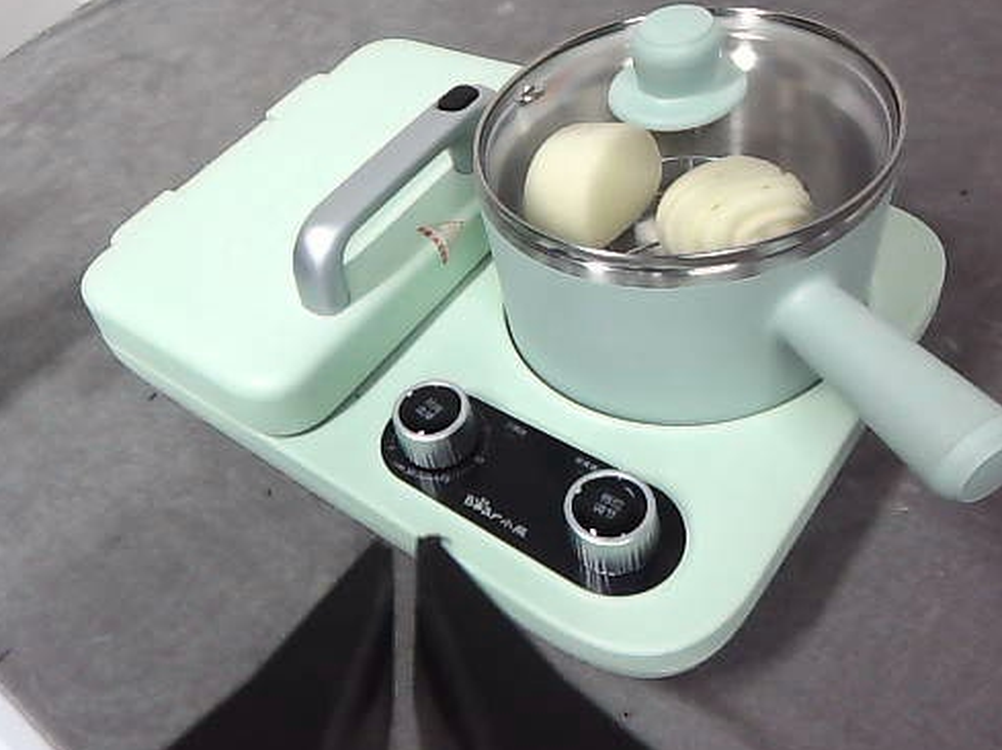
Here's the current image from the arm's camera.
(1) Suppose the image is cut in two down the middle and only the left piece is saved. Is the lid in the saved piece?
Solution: no
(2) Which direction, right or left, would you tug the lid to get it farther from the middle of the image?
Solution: right
